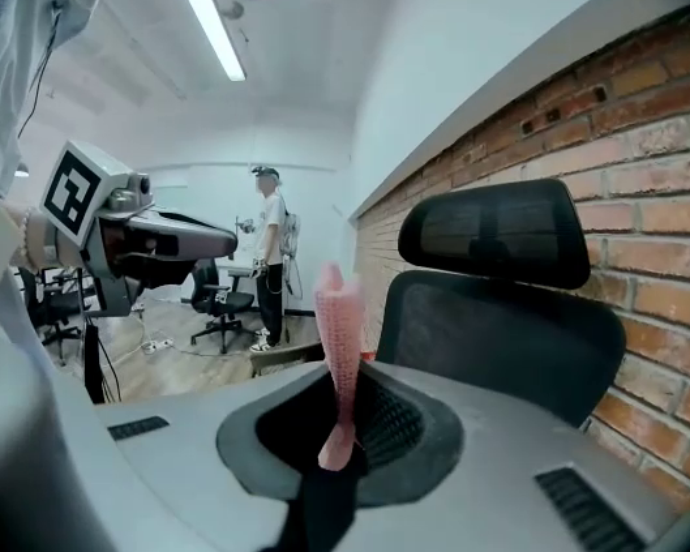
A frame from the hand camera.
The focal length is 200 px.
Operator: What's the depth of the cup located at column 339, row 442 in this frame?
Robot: No cup in view.
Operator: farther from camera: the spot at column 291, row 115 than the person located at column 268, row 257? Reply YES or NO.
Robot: YES.
